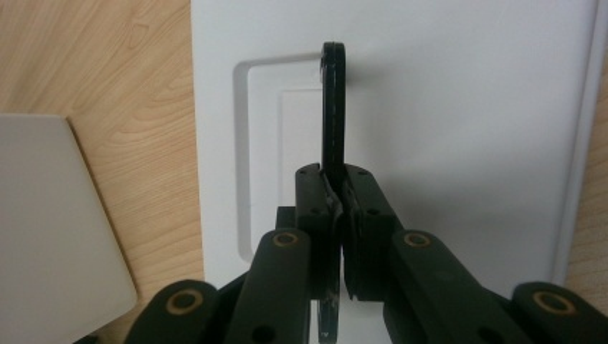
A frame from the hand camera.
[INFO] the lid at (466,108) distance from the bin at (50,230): 32.7cm.
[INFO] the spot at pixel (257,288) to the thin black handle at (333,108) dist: 5.7cm.
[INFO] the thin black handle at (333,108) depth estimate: 9.3cm.
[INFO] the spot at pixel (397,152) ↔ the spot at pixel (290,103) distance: 5.6cm.
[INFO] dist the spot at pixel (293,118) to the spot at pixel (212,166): 6.0cm.
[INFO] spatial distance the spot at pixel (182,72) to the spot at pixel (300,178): 16.7cm.
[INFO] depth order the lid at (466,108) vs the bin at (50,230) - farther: The bin.
